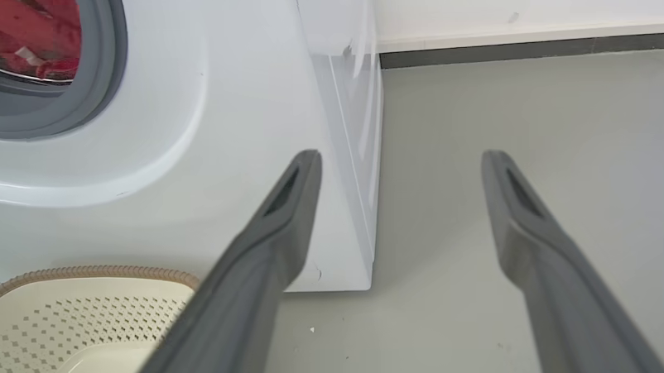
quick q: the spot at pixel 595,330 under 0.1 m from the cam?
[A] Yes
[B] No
A
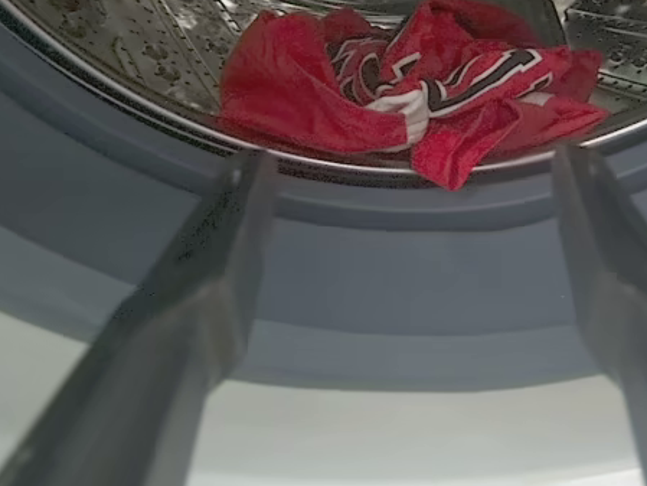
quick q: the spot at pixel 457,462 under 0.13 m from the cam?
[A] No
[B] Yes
A
